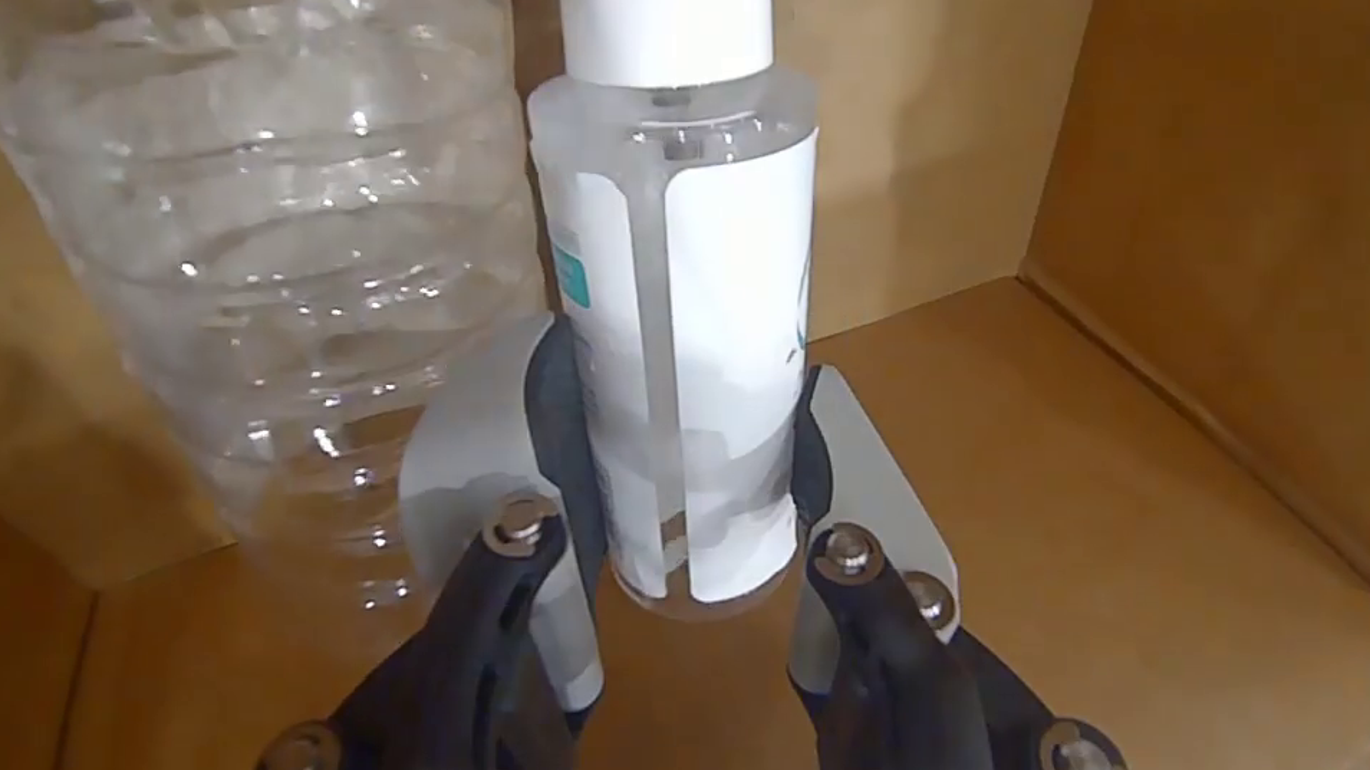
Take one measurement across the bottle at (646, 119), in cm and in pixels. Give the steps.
Physical size ≈ 3.8 cm
Opposite edges: (530, 119), (814, 119)
Size in the image = 814 - 530 = 284 px
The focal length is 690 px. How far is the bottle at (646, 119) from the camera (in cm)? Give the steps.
Depth = focal length × physical size / size in the image = 690 × 3.8 / 284 = 9.2 cm
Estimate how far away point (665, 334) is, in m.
0.097
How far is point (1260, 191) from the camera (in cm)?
13.8
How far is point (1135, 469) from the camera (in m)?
0.167
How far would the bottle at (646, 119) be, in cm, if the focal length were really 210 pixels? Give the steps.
Depth = focal length × physical size / size in the image = 210 × 3.8 / 284 = 2.8 cm
